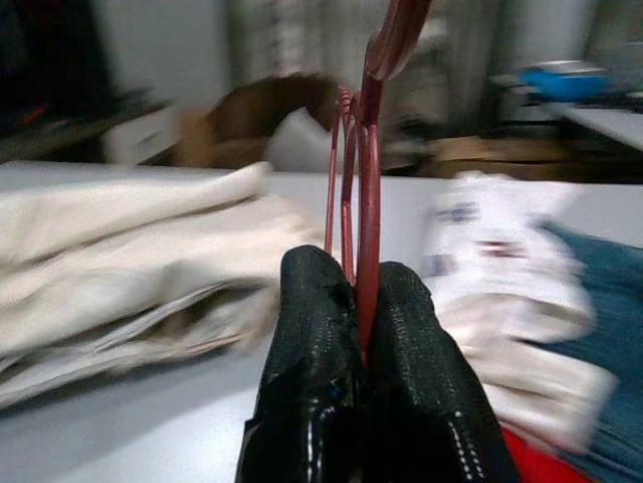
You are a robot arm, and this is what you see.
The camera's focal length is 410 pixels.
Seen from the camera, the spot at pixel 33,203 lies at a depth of 382 mm.
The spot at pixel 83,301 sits 281 mm from the camera.
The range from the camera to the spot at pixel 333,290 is 75 mm.
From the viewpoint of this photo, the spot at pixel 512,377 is 255 mm away.
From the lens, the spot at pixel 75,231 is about 378 mm away.
